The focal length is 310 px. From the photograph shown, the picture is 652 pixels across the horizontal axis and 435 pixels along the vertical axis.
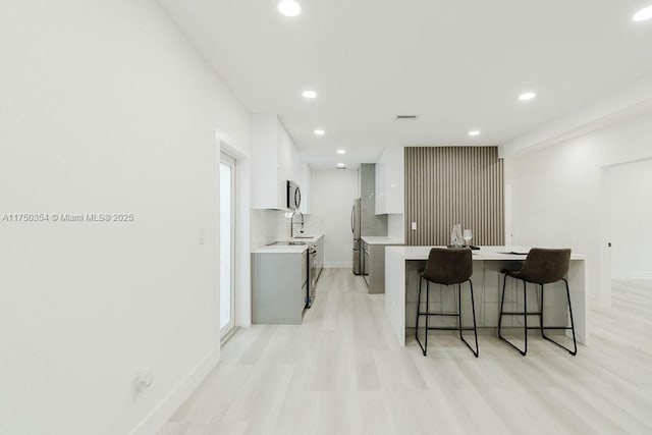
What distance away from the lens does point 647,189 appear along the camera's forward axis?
6102 mm

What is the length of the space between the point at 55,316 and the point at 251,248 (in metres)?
2.46

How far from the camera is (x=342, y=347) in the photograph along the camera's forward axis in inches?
120

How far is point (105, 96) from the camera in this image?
143 centimetres

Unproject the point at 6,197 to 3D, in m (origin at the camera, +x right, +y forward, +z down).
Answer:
(-1.06, 1.02, -0.07)

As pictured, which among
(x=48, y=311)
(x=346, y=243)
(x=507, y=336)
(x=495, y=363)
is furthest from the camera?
(x=346, y=243)

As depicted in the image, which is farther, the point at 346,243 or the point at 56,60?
the point at 346,243

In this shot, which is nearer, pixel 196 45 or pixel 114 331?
pixel 114 331

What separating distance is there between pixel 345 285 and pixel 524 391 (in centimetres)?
379

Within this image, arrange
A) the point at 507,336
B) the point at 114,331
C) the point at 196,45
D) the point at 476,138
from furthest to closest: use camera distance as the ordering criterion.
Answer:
the point at 476,138, the point at 507,336, the point at 196,45, the point at 114,331

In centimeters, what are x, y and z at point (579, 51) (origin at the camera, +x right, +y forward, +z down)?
(198, 239, -130)

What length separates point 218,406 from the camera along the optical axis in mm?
2080

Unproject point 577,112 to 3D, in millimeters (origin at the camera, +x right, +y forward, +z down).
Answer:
(2995, 3652, -1252)

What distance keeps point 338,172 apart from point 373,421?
262 inches

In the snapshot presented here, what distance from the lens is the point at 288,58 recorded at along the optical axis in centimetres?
250

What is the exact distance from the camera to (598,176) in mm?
4457

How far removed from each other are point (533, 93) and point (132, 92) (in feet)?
11.8

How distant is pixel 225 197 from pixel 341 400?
7.57 ft

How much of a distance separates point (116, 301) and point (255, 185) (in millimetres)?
2418

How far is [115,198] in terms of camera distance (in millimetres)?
1500

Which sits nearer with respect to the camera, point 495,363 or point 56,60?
point 56,60

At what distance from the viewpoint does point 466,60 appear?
253 centimetres

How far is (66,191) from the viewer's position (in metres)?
1.24
